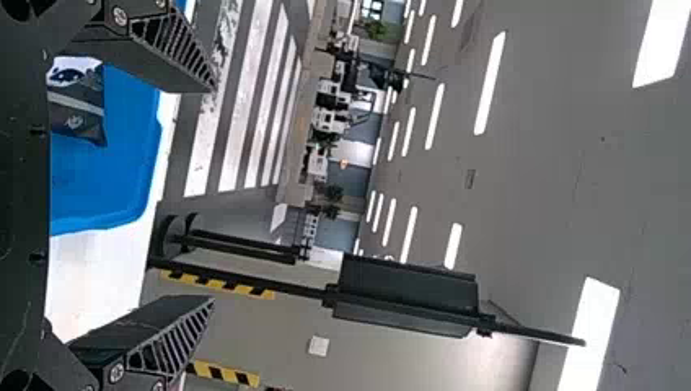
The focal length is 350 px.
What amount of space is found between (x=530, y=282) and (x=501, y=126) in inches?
68.68

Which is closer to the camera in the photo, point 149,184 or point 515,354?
point 149,184

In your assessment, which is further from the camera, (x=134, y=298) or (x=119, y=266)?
(x=134, y=298)

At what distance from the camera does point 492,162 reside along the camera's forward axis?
3759mm

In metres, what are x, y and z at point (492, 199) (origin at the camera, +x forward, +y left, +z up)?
(3.597, -1.499, -0.062)

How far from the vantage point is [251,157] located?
4.164 metres

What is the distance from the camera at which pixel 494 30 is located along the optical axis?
4399 millimetres

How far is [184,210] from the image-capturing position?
2.559 m

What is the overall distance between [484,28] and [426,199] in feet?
8.793

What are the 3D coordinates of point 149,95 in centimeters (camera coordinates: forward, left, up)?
(39.5, 22.2, 11.1)

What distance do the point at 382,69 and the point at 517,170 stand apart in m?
4.544

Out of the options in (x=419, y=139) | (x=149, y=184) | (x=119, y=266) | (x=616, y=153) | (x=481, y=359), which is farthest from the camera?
(x=419, y=139)

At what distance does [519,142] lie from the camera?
330.7cm

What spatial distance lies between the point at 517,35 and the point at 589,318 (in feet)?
9.872

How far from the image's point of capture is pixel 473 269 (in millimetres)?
3727

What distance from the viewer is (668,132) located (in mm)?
1810

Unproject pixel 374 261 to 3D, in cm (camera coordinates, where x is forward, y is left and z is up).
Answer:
(180.6, -14.2, -34.8)

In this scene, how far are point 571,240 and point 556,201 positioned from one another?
350mm

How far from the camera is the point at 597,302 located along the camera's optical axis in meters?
2.052

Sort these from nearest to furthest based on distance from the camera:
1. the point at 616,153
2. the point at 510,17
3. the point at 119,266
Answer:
the point at 119,266, the point at 616,153, the point at 510,17

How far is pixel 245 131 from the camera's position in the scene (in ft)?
11.942

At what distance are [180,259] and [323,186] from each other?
337.38 inches

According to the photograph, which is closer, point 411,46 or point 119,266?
point 119,266
